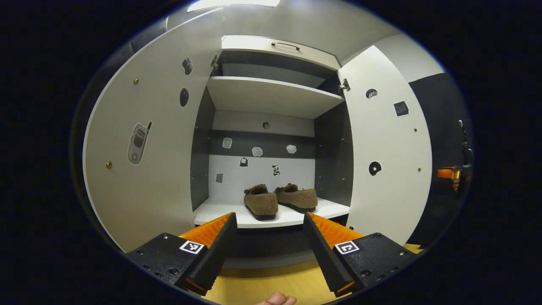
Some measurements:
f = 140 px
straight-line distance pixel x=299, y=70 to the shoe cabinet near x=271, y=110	9.6 inches
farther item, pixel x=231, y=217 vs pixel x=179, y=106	pixel x=179, y=106
